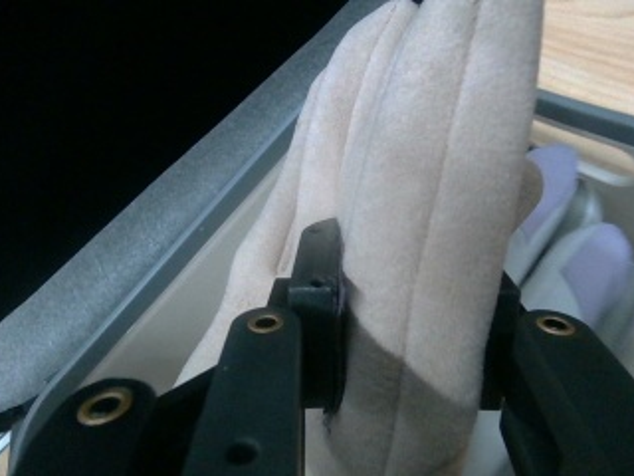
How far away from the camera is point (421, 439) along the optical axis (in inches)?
2.92

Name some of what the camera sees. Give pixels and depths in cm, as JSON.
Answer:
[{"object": "white glove", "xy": [587, 258], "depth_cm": 13.7}]

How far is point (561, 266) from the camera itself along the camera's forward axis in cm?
13.8

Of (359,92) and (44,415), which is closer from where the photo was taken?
(359,92)

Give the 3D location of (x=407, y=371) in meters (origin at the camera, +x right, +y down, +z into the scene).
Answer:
(0.016, 0.023, 0.073)

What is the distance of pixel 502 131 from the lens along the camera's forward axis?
0.219ft

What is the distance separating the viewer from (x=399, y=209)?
7.3 cm

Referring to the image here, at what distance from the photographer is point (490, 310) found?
0.07 m

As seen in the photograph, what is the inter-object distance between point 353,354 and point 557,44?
28.6cm

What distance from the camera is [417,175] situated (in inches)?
2.81

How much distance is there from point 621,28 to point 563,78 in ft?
0.16

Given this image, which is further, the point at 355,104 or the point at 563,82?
the point at 563,82

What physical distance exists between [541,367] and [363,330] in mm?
29

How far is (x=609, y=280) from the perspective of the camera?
0.13 m

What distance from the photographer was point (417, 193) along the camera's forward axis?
0.07 m

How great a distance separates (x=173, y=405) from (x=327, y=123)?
80mm

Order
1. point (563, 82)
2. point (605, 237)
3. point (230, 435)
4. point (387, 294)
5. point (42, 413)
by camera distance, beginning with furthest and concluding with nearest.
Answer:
point (563, 82), point (42, 413), point (605, 237), point (387, 294), point (230, 435)

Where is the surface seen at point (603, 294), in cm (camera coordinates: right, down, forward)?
(9.2, 1.8, 13.3)
